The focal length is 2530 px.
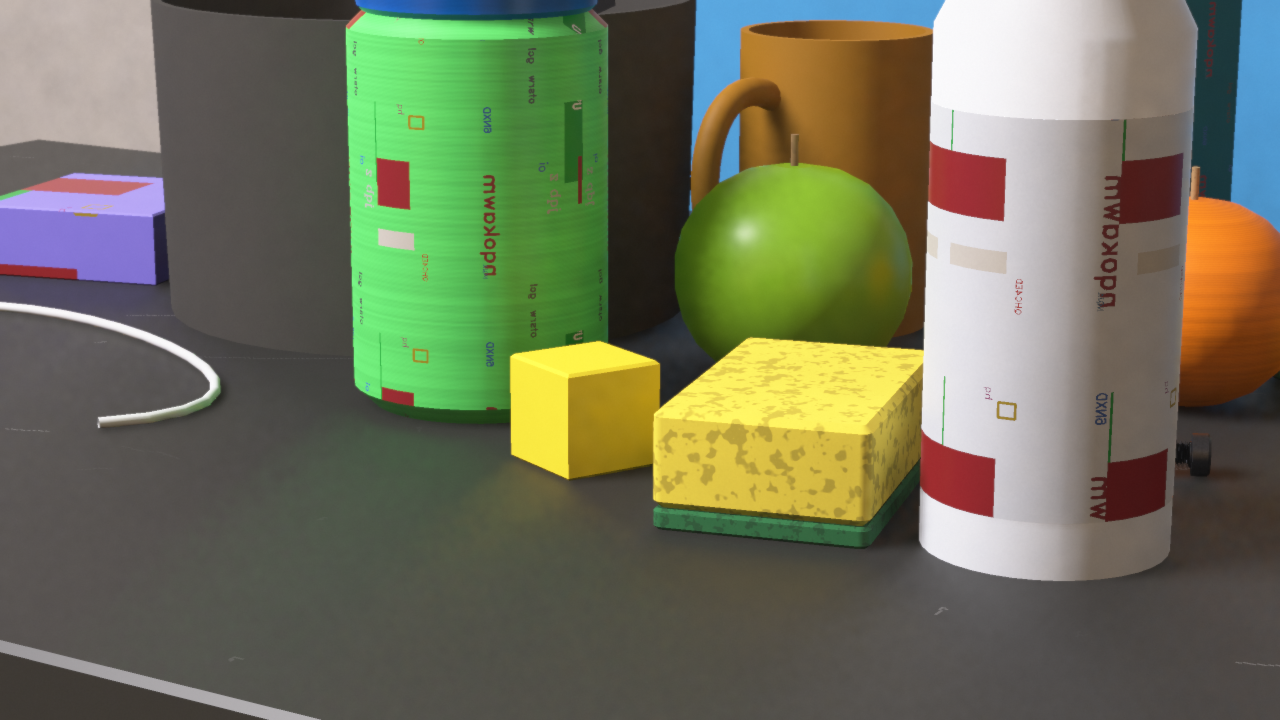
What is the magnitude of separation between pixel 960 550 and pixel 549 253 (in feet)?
0.61

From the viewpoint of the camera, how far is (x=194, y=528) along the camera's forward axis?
2.223ft

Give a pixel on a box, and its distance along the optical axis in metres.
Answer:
(86, 230), 0.986 metres

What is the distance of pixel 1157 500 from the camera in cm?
64.3

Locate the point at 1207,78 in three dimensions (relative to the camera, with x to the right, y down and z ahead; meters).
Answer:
(0.213, -0.106, 0.953)

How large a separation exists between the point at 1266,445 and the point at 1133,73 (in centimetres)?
19.2

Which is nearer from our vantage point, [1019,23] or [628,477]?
[1019,23]

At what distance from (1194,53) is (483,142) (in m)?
0.23

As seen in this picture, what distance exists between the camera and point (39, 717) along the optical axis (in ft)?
1.93

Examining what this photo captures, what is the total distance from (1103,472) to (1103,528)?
1.5cm

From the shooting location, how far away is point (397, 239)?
77.1cm

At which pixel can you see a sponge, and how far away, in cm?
(792,443), 65.9 cm

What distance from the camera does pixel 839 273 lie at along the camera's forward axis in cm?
79.4

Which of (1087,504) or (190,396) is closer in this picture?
(1087,504)

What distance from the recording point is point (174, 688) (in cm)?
56.4

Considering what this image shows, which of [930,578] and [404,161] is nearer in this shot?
[930,578]

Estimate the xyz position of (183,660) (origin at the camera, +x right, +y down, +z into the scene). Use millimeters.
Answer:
(-104, 69, 579)

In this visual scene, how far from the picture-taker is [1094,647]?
23.20 inches

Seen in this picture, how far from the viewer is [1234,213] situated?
786mm
